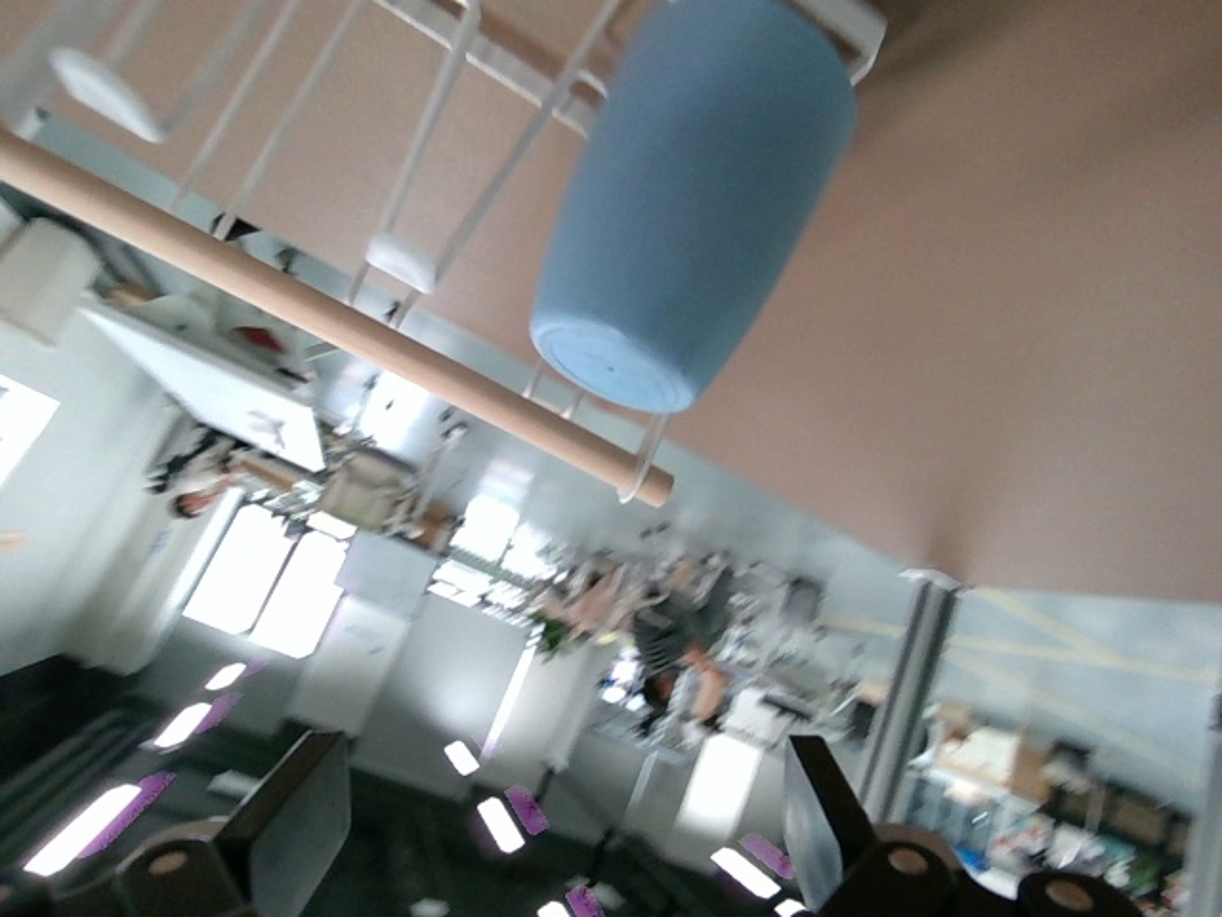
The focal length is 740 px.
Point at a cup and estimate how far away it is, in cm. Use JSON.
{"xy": [688, 201], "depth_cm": 22.5}
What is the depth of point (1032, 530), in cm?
62.7
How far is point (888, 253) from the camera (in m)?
0.359
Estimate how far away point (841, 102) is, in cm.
23.8
